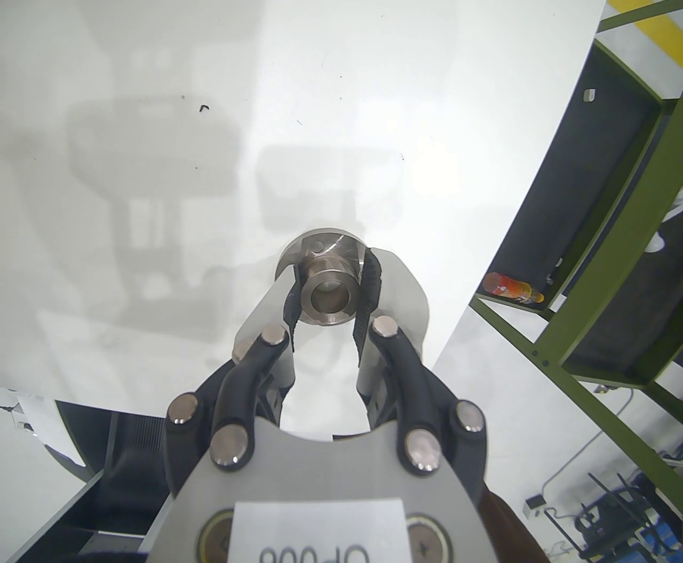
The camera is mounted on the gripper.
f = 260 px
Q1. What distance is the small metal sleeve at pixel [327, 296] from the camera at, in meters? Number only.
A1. 0.120

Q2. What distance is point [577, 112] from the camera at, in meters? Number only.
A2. 0.566

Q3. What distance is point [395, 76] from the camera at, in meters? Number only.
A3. 0.107

